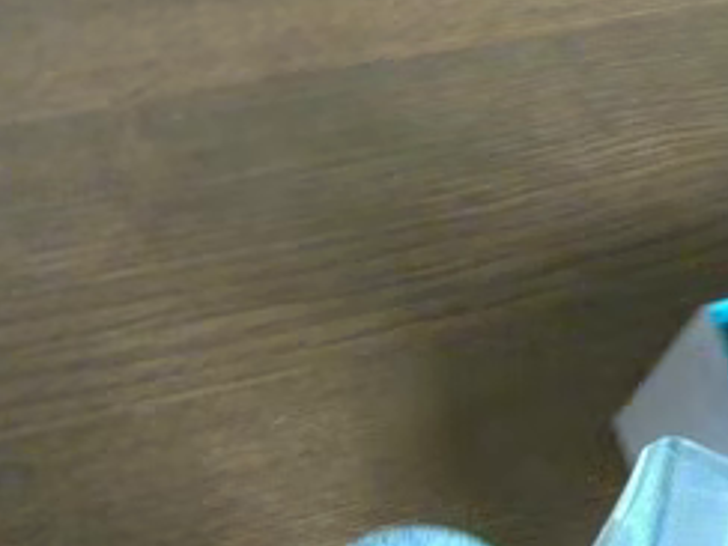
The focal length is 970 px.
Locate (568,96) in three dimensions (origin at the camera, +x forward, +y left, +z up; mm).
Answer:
(343, -73, 63)

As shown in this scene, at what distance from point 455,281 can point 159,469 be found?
0.340ft

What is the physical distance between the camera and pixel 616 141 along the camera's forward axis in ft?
1.100

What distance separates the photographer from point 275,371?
0.304 metres

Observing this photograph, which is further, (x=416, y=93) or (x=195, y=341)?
(x=416, y=93)

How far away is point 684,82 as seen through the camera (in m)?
0.346

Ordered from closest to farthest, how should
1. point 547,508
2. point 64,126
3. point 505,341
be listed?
point 547,508 → point 505,341 → point 64,126

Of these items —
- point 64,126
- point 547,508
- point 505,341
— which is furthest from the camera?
point 64,126

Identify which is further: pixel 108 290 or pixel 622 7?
pixel 622 7

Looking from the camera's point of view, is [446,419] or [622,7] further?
[622,7]

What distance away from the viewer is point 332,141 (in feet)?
1.105

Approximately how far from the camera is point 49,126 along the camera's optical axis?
341 mm

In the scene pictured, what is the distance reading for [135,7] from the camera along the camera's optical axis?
0.361 meters

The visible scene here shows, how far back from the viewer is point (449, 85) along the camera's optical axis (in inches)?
13.63

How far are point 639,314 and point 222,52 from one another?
0.551 feet

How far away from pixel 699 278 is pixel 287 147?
0.144 m

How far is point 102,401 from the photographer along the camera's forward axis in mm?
302

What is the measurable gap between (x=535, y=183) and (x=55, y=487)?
17.3 cm

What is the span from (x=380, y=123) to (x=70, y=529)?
0.158 meters

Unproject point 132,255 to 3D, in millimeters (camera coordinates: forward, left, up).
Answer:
(321, 68, 5)

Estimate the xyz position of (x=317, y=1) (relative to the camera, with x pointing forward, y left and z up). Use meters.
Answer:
(0.362, 0.014, 0.096)

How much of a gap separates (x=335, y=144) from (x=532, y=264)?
77 millimetres

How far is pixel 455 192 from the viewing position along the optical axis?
1.077 ft
